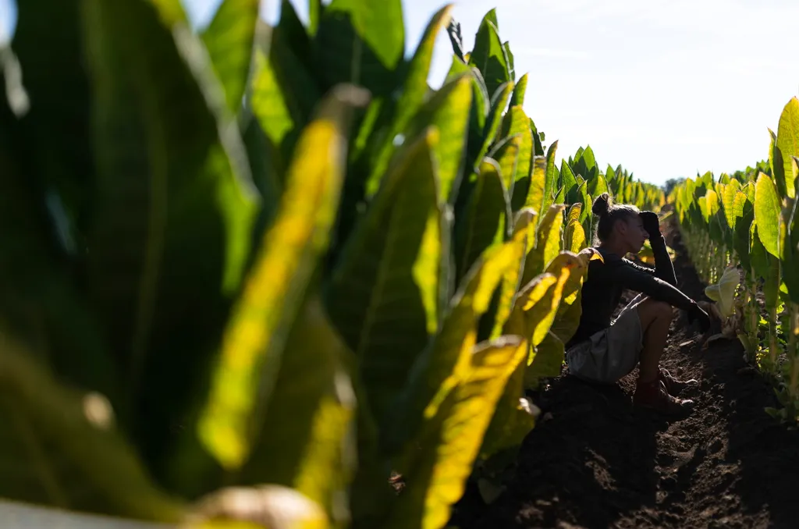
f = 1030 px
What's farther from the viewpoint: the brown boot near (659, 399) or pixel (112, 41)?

the brown boot near (659, 399)

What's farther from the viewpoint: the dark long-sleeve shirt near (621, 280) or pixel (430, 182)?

the dark long-sleeve shirt near (621, 280)

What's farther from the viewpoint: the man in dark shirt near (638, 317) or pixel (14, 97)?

the man in dark shirt near (638, 317)

